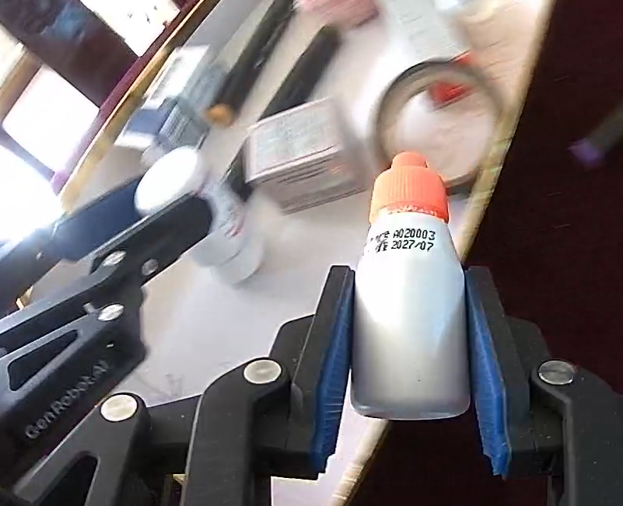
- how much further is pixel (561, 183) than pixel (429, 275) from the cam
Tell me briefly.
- It's 7.4 cm deeper.
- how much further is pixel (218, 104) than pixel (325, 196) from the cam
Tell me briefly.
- It's 4.9 cm deeper.
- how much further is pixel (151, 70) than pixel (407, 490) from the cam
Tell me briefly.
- It's 11.2 cm deeper.
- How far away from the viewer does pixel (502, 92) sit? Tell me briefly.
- Looks like 16.8 cm.
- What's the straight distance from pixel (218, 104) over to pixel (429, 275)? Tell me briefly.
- 20.6 cm or so.
